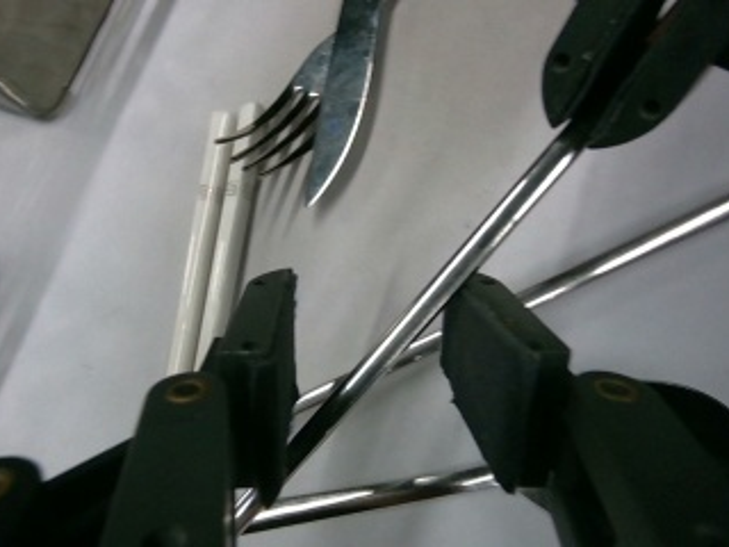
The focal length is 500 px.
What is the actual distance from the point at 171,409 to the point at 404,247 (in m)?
0.10

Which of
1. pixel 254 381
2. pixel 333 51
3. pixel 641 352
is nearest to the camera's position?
pixel 254 381

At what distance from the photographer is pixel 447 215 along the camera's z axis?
0.15 m

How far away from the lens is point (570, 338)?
0.453 ft

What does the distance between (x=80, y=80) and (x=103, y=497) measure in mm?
175

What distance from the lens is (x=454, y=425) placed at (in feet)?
0.45

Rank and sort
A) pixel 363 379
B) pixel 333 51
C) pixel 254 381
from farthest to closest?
pixel 333 51 → pixel 363 379 → pixel 254 381

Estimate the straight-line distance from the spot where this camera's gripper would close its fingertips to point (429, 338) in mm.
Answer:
35

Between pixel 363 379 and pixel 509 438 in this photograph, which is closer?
pixel 509 438

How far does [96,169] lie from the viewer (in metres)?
0.17

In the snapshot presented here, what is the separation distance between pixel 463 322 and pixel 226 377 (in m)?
0.04

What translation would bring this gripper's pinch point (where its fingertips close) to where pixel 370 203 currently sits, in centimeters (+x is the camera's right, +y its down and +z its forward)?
(0.0, -2.9, 4.1)

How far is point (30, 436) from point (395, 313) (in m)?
0.12

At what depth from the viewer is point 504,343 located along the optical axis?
7.6 centimetres

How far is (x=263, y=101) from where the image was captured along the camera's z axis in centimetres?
17.0

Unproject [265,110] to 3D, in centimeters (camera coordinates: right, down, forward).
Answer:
(-3.4, -5.6, 16.8)

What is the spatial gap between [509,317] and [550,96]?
0.149 ft

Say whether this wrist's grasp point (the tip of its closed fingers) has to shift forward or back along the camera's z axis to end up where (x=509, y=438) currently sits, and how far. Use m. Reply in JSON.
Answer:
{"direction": "back", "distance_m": 0.038}

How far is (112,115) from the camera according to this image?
0.18 metres

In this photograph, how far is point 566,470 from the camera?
2.65 inches

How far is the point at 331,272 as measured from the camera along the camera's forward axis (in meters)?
0.15

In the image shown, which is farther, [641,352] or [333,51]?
[333,51]

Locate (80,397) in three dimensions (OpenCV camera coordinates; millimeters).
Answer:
(-90, 39, 150)

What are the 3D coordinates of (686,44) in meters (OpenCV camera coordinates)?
(0.052, -0.037, 0.083)

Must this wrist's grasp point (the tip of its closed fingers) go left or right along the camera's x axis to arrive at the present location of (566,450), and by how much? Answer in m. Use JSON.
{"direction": "right", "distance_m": 0.026}

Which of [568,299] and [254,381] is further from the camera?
[568,299]

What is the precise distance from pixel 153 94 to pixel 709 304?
0.19 m
